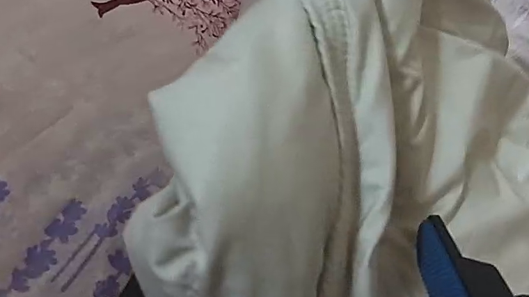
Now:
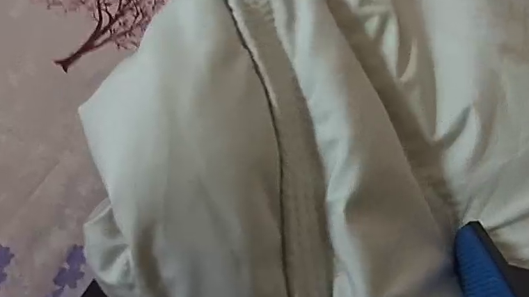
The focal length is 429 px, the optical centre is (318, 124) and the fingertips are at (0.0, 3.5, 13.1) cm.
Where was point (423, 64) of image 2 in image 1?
[430, 130]
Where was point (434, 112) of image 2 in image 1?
[427, 176]
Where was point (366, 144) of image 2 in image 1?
[393, 195]
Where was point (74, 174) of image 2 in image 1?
[85, 125]
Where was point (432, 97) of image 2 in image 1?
[429, 162]
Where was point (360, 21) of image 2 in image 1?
[400, 78]
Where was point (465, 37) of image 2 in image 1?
[466, 115]
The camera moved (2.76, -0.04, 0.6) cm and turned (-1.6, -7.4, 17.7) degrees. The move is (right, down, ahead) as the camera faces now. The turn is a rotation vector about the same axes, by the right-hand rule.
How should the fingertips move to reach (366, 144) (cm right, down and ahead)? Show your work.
In image 1: (393, 195)
Lens distortion: small
Without the rotation = (393, 195) rotated by (1.6, 7.4, -17.7) degrees = (468, 150)
Disparity in x = 468 - 366 = 102 px
Pixels from centre = 468 - 318 = 150 px
Depth = (focal length · move right - pixels from centre · move ahead) / disparity = (429 · 2.76 - 150 · 0.6) / 102 = (1184.04 - 90) / 102 = 1094.04 / 102 = 10.7 cm
Right of the camera = (x - centre x) · depth / focal length = (366 - 318) · 10.7 / 429 = 1.2 cm
Down from the camera = (y - centre y) · depth / focal length = (144 - 124) · 10.7 / 429 = 0.5 cm
Offset = (right, down, depth) - fingertips = (1.2, 0.5, 10.7) - (0.0, 3.5, 13.1) = (1.2, -3.0, -2.4) cm
Between the fingers? no
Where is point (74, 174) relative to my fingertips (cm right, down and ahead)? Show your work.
In image 1: (85, 125)
Lens distortion: too large to triangulate
Estimated depth ≈ 12.7 cm
Right of the camera ≈ -8.2 cm
Down from the camera ≈ 1.7 cm
Offset = (right, down, depth) - fingertips = (-8.2, 1.7, 12.7) - (0.0, 3.5, 13.1) = (-8.2, -1.8, -0.4) cm
Between the fingers? no
